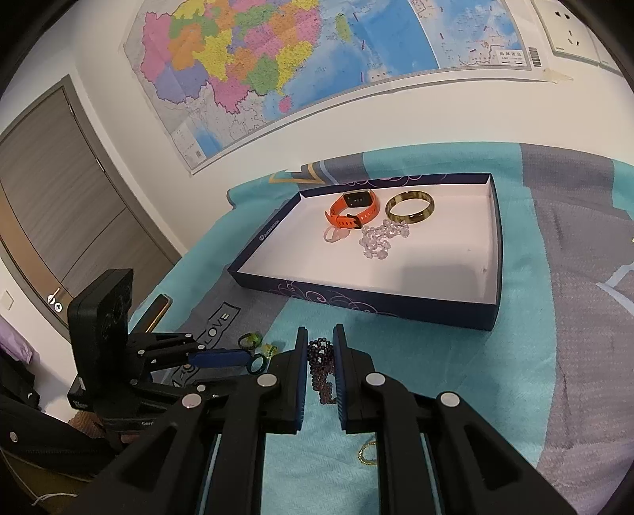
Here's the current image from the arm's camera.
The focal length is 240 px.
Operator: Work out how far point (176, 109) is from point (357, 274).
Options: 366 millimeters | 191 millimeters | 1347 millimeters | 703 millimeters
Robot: 703 millimeters
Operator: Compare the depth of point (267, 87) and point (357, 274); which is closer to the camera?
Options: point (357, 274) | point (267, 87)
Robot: point (357, 274)
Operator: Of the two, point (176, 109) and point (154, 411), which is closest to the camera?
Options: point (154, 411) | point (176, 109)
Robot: point (154, 411)
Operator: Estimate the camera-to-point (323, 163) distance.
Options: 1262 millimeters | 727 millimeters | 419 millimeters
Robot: 419 millimeters
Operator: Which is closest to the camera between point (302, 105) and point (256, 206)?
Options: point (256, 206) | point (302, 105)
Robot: point (302, 105)
